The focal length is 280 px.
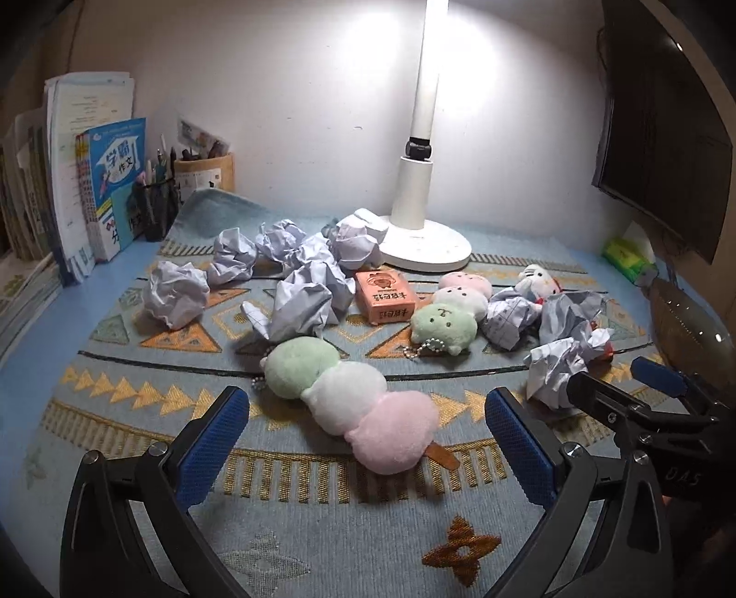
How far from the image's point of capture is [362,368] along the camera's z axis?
0.531 feet

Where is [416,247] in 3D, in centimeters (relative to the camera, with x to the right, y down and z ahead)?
(6.3, -7.2, 33.5)

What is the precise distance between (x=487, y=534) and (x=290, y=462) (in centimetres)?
11.7

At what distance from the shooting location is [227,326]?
0.717 feet

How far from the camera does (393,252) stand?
1.042ft

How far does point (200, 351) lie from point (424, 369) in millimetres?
173

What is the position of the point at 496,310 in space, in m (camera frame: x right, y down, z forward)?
(0.112, 0.003, 0.225)

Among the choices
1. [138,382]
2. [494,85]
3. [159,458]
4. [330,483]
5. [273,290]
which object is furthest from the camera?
[494,85]

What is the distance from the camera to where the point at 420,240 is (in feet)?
1.169

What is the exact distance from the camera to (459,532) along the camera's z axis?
0.106 meters

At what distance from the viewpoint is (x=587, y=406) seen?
102 millimetres

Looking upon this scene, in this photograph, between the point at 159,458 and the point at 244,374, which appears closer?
the point at 159,458

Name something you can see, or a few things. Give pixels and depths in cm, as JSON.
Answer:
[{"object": "large three-ball dango plush skewer", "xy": [350, 398], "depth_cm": 14.3}, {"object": "white round-based desk lamp", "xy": [421, 239], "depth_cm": 35.7}, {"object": "small three-ball plush keychain", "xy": [449, 311], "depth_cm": 21.2}, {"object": "small orange cardboard box", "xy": [385, 297], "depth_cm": 23.8}, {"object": "patterned woven mat", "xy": [138, 396], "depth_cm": 14.8}]

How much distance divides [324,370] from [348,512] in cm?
8.3

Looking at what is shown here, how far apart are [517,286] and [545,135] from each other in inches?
13.92

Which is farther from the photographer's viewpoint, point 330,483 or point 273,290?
point 273,290

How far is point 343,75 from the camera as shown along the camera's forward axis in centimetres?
30.9

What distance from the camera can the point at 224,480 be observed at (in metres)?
0.119
